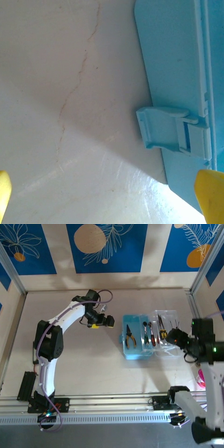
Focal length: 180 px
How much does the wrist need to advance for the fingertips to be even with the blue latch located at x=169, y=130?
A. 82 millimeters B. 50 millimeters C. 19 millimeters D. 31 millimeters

A

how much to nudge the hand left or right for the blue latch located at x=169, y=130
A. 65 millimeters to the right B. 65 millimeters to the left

A

